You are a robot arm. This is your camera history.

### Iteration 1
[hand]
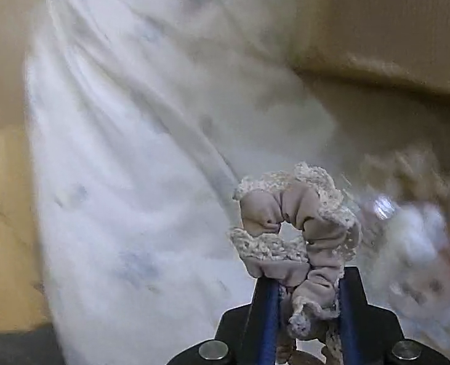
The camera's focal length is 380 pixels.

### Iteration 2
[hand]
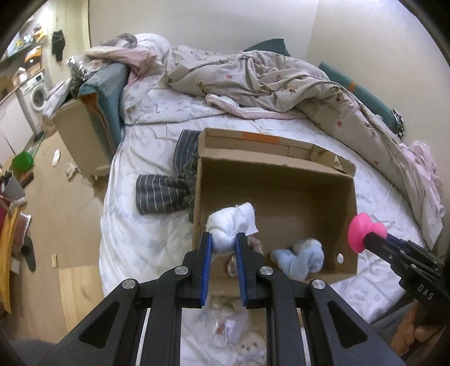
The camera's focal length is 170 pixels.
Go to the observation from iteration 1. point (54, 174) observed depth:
9.9 in
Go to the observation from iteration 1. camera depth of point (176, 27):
10.0 in
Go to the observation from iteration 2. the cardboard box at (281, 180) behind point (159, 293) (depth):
9.2 in
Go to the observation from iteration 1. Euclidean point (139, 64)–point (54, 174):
3.8 in
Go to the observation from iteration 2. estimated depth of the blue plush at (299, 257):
9.8 in
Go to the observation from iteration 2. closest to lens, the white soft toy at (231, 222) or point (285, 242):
the white soft toy at (231, 222)
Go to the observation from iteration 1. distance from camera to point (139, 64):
9.9 in
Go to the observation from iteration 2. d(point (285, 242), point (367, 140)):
22.5 in
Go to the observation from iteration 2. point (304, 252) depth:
9.6 in
